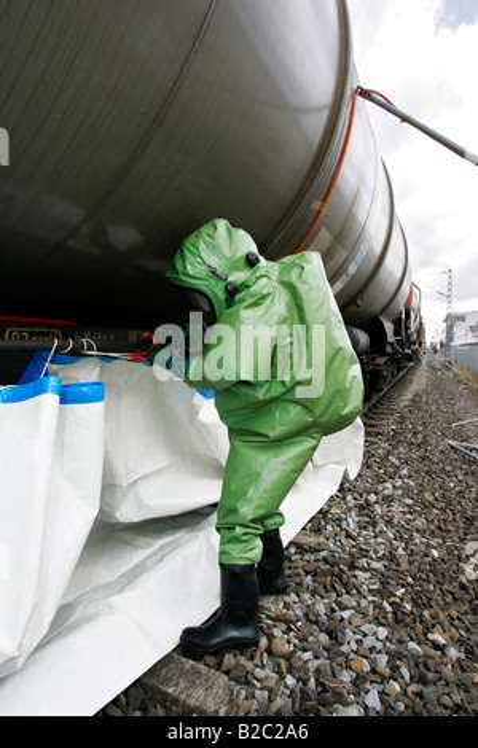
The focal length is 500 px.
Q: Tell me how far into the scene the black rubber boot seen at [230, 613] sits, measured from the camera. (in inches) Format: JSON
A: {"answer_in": 76.5}
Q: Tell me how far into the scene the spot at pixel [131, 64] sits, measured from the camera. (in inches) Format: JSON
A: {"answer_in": 62.7}
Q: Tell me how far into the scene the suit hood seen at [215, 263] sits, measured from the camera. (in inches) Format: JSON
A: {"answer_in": 77.6}
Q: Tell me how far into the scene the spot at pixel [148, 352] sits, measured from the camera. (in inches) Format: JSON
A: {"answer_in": 98.8}
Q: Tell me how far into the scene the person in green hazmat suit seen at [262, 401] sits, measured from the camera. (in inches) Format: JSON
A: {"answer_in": 77.3}
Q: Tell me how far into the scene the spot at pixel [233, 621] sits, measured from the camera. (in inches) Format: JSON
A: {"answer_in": 76.6}
